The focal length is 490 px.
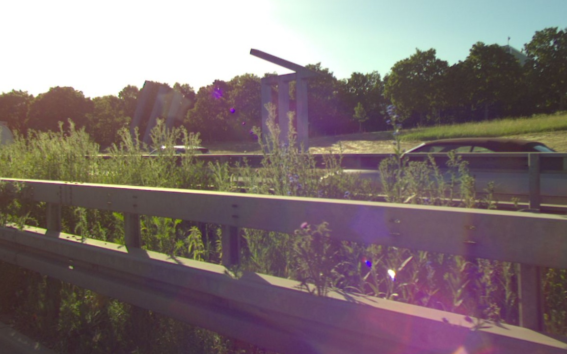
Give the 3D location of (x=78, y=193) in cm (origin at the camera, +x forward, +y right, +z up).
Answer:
(640, -272, -21)

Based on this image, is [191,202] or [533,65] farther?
[533,65]

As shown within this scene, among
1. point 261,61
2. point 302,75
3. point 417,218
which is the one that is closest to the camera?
point 417,218

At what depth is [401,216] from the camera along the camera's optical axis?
4368 millimetres

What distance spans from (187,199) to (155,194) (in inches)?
17.6

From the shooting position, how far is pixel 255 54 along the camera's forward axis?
64.1 metres

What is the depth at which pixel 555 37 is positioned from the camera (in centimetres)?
7550

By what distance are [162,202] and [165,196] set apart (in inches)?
3.2

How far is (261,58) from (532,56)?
42.8 metres

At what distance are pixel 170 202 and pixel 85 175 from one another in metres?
1.52

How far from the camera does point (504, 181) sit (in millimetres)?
6090

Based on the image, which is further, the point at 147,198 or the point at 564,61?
the point at 564,61

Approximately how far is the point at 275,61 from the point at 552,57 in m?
43.2

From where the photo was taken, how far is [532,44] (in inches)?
3026

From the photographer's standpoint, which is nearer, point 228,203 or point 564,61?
point 228,203

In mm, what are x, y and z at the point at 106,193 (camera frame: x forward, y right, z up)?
(5402, -1980, -177)

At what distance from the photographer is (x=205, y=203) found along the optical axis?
550 cm

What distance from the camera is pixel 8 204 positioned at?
6.16 metres

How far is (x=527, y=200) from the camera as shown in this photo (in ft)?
16.0

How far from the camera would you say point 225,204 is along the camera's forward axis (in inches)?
226

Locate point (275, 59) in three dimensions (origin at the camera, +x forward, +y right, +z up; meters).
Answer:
(62.01, -1.09, 14.61)

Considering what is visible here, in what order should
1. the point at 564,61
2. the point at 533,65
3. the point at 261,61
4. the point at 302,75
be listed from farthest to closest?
the point at 533,65 → the point at 564,61 → the point at 261,61 → the point at 302,75

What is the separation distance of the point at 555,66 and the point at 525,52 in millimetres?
5786
